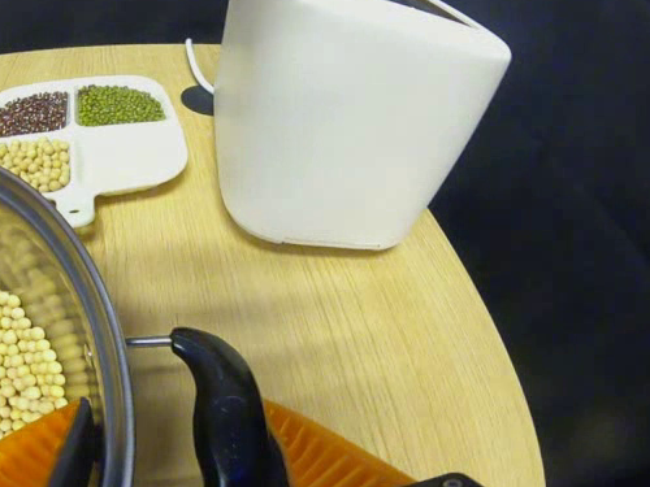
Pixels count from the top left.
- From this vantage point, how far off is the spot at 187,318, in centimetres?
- about 23.1 cm
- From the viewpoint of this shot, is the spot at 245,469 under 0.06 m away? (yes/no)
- no
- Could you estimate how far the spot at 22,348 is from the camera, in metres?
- about 0.153 m
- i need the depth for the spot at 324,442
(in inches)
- about 4.4 in
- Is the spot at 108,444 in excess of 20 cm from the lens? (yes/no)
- no
